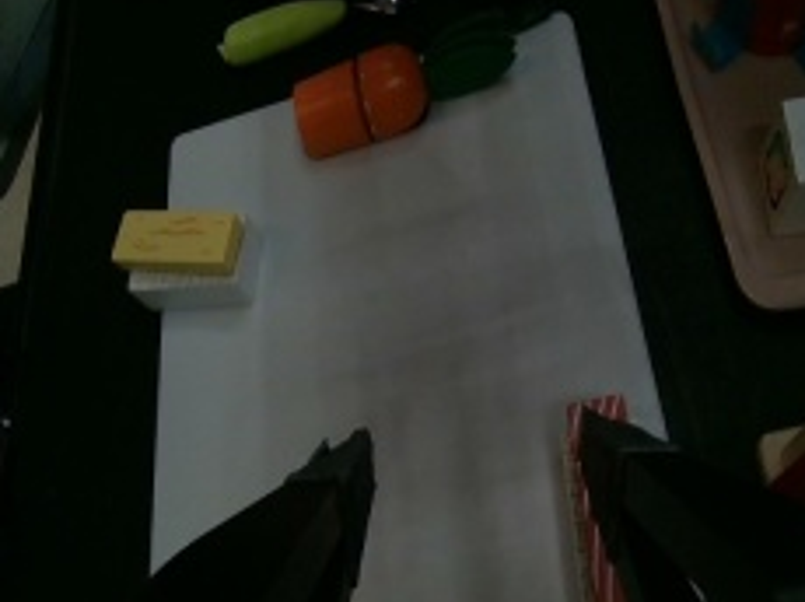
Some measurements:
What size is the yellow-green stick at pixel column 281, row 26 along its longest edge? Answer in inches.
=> 3.4 in
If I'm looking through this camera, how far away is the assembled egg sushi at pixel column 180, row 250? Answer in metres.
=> 0.293 m
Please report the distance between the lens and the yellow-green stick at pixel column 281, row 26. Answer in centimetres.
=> 35.4 cm
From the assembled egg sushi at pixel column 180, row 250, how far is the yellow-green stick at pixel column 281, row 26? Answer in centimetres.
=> 13.9 cm
